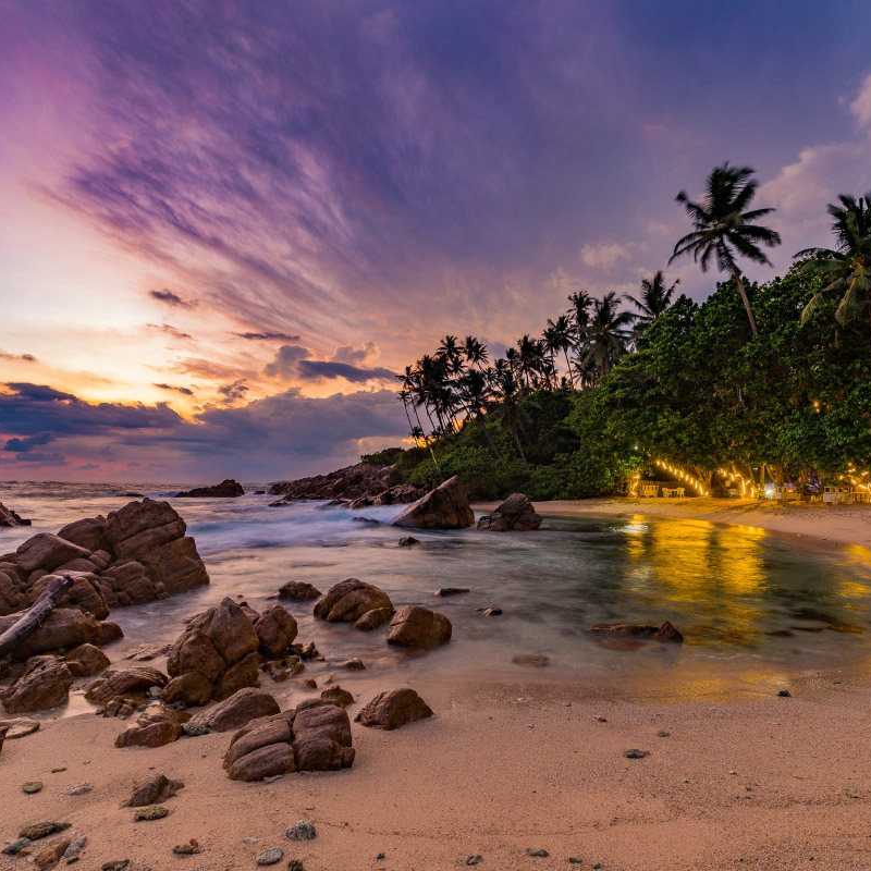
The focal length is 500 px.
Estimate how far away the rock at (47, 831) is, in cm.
297.5
